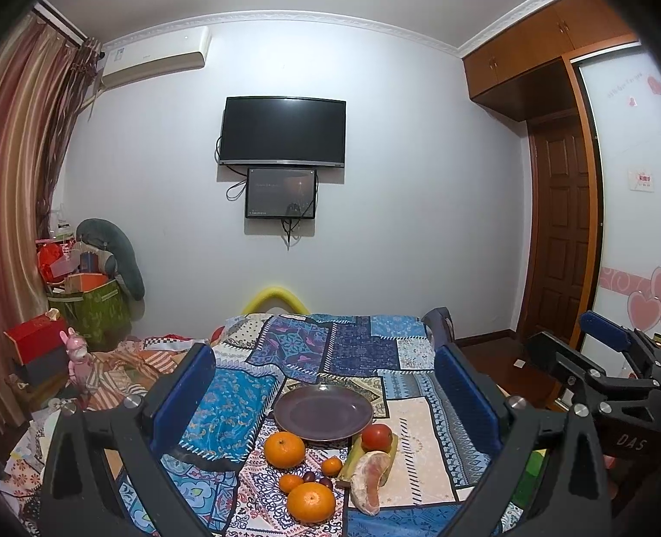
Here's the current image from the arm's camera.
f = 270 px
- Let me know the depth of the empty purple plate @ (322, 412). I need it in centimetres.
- 48.4 cm.
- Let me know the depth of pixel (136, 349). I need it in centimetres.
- 83.3 cm.
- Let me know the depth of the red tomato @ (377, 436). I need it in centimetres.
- 34.3 cm.
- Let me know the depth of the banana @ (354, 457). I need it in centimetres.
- 33.3 cm.
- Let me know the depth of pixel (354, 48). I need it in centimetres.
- 138.8 cm.
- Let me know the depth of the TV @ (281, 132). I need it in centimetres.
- 136.4 cm.
